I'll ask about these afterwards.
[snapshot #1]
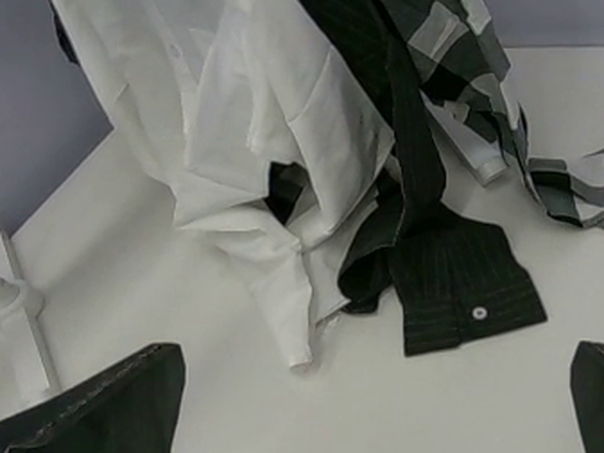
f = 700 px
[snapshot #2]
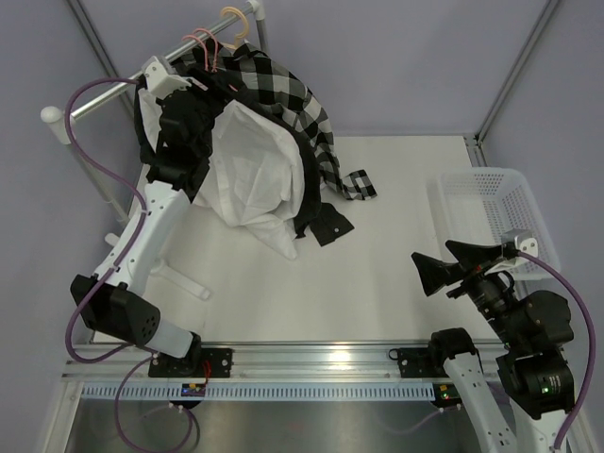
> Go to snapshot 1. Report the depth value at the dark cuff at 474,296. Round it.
around 23 in
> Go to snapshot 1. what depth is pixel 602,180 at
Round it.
around 24 in
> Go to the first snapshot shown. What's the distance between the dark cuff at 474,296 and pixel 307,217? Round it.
around 6 in
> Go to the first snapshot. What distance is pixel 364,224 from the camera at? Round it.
around 24 in
